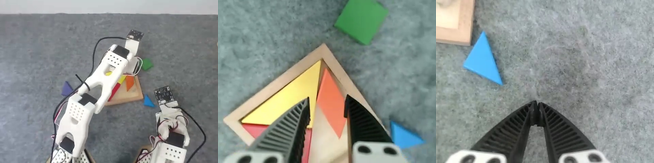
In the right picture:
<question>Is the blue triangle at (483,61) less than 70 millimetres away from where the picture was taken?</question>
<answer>Nope</answer>
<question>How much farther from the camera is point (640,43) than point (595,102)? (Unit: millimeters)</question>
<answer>Depth-wise, point (640,43) exceeds point (595,102) by 32 millimetres.</answer>
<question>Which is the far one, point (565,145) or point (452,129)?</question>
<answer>Seen from the camera, of point (565,145) and point (452,129) the further one is point (452,129).</answer>
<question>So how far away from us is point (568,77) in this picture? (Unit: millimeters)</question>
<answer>Looking through the camera, point (568,77) is about 167 millimetres away.</answer>
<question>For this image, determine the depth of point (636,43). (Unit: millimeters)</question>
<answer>From the viewpoint of this photo, point (636,43) is 204 millimetres away.</answer>
